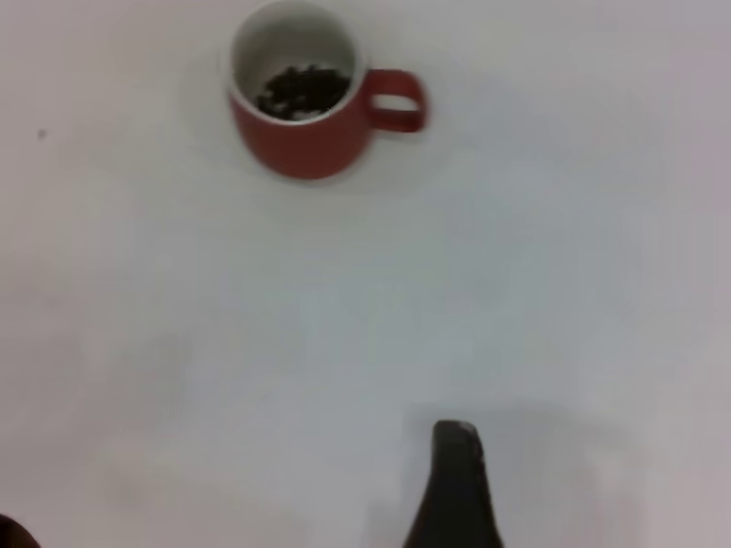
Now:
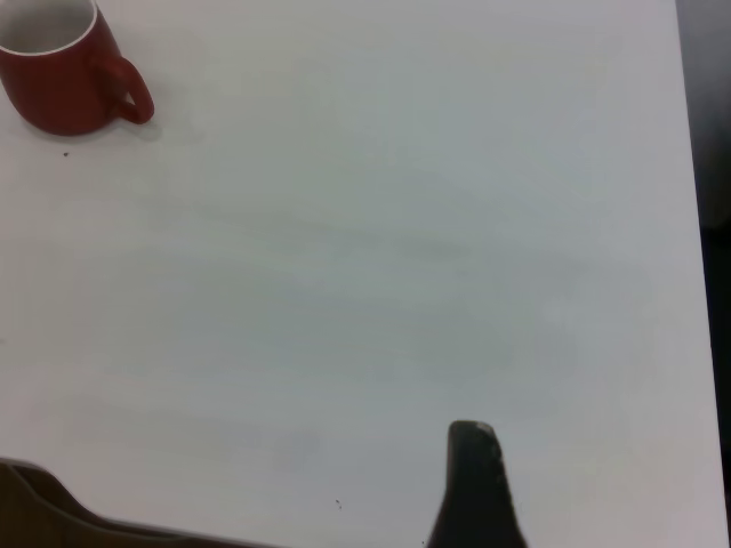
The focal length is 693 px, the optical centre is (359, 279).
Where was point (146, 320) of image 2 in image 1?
[125, 359]
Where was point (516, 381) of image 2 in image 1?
[533, 474]
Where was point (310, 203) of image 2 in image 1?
[320, 221]
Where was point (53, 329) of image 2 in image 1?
[24, 362]
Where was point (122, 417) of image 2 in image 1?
[96, 473]
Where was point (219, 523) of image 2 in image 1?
out of view
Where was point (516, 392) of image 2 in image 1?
[531, 487]
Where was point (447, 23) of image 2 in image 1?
out of view
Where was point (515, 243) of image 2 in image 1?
[562, 295]
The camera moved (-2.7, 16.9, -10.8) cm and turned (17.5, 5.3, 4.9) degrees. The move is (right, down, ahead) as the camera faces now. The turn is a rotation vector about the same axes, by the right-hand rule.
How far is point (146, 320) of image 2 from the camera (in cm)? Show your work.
Match in image 1: (125, 359)
Lens distortion: small
Without the rotation = (125, 359) rotated by (-17.5, -5.3, -4.9) degrees = (43, 623)
Shift in y = 623 - 320 = 303 px
Pixels from centre = 623 - 279 = 344 px
Depth = (focal length * move down - pixels from centre * move ahead) / shift = (693 * 16.9 - 344 * (-10.8)) / 303 = (11711.7 - (-3715.2)) / 303 = 15426.9 / 303 = 50.9 cm
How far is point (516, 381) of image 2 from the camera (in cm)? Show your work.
Match in image 1: (533, 474)
Lens distortion: small
Without the rotation = (533, 474) rotated by (-17.5, -5.3, -4.9) degrees = (513, 709)
Shift in y = 709 - 381 = 328 px
Pixels from centre = 709 - 279 = 430 px
Depth = (focal length * move down - pixels from centre * move ahead) / shift = (693 * 16.9 - 430 * (-10.8)) / 328 = (11711.7 - (-4644)) / 328 = 16355.7 / 328 = 49.9 cm
